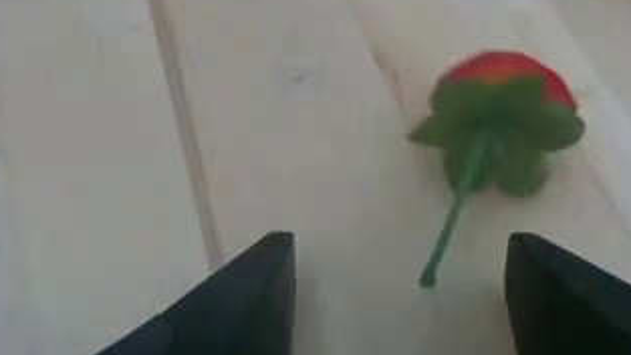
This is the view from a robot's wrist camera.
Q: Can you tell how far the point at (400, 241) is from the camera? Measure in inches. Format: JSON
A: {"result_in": 4.6}
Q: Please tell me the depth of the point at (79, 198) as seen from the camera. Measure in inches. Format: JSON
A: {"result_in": 4.7}
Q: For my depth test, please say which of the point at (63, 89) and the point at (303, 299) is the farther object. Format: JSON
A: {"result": "point at (63, 89)"}
